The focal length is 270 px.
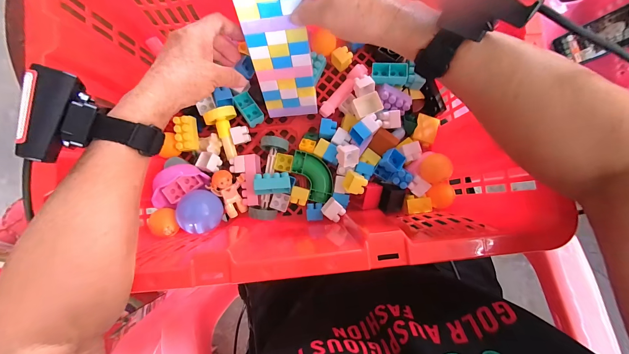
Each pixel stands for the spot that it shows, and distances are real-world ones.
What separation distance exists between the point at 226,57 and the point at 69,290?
0.28 m

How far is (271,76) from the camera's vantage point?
1.113 feet

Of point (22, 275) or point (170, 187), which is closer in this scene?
point (22, 275)

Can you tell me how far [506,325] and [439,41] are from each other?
0.23 m

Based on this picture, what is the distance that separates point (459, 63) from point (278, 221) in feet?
0.92

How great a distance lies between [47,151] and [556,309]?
22.01 inches

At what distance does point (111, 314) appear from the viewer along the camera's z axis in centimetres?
20.9

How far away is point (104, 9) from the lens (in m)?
0.32

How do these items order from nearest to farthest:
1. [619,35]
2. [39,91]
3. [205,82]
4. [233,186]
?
1. [39,91]
2. [205,82]
3. [233,186]
4. [619,35]

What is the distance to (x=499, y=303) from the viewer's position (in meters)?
0.22

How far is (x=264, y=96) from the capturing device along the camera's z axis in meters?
0.36

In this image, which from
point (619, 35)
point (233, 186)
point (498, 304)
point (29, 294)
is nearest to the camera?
point (29, 294)

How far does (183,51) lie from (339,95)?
20.5cm

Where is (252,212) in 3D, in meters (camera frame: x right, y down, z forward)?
(-0.083, 0.047, 0.354)

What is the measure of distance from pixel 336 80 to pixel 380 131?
0.347ft

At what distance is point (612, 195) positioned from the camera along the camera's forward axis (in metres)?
0.18

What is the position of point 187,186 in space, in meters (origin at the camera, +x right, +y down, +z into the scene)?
(-0.176, 0.013, 0.369)

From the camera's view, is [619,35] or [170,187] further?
[619,35]

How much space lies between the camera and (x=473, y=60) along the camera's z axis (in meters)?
0.21

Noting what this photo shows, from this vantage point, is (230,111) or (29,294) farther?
(230,111)

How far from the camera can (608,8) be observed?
0.54 metres

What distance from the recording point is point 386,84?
1.204 ft

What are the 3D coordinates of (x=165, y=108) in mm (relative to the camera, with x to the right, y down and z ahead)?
(-137, -63, 246)
